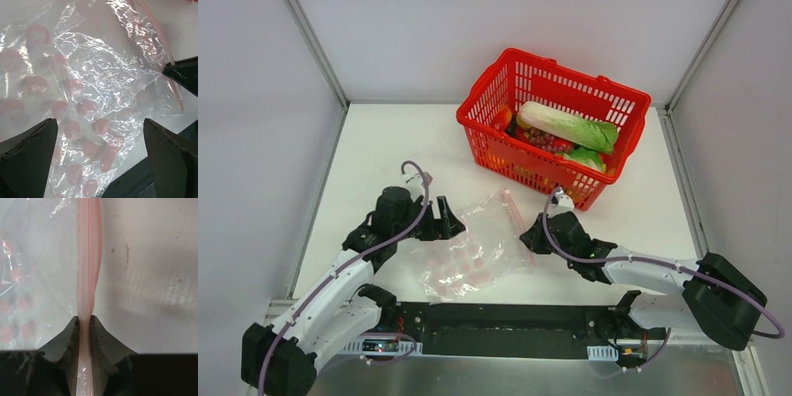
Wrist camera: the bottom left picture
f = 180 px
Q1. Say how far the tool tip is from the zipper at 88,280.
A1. approximately 65 mm

